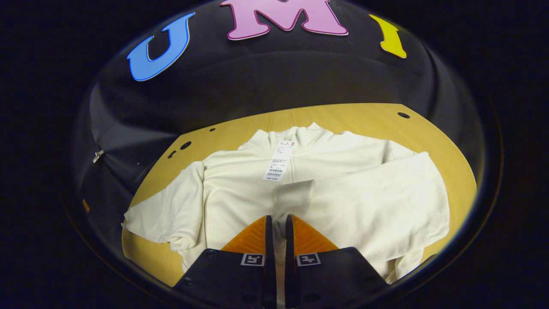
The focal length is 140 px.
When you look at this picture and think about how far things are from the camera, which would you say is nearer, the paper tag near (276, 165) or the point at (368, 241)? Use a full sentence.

Looking at the paper tag near (276, 165) and the point at (368, 241), the camera sits closer to the point at (368, 241).

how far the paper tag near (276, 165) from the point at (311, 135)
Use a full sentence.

distance from the paper tag near (276, 165) to the point at (311, 135) is roughly 0.126 m

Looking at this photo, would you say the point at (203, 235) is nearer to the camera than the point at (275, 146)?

yes

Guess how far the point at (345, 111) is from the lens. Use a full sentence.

The distance from the camera to the point at (345, 111) is 0.429 m.

